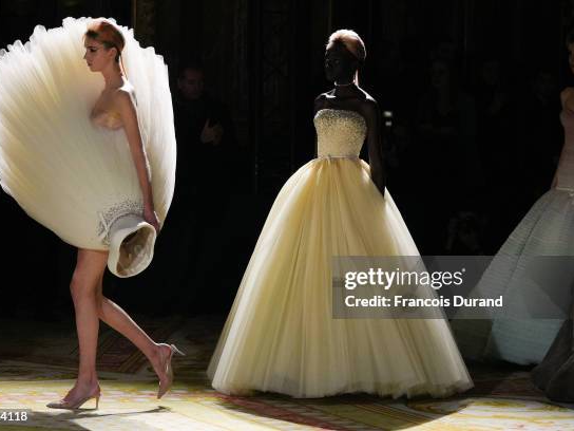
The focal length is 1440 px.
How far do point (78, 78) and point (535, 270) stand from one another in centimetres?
317

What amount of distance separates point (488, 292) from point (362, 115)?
176 centimetres

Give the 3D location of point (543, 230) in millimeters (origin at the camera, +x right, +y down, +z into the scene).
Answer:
(1487, 89, 8334)

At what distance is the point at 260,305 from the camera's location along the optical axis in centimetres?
690

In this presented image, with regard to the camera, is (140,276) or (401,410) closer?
(401,410)

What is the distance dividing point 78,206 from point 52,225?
159mm

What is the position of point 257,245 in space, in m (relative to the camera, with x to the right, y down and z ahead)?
(-0.14, 0.15, 7.17)

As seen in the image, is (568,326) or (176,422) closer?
(176,422)

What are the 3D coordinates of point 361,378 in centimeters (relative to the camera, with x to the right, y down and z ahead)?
(35, 77, 676)

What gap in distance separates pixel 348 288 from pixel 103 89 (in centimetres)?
148

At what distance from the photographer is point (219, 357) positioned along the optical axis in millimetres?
7247

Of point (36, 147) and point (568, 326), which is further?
point (568, 326)

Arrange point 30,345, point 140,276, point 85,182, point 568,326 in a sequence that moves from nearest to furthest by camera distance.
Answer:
point 85,182 → point 568,326 → point 30,345 → point 140,276

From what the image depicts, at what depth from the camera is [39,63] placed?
632cm

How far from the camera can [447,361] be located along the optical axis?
6968mm

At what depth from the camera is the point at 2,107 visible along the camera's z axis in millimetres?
6251

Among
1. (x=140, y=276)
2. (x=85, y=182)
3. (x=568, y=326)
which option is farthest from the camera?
(x=140, y=276)

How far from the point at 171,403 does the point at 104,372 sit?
111cm

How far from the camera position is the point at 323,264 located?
22.8 feet

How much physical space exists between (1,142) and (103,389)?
1.54m

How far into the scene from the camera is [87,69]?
6.43 metres

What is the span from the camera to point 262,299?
22.7 ft

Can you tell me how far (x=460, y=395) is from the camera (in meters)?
7.15
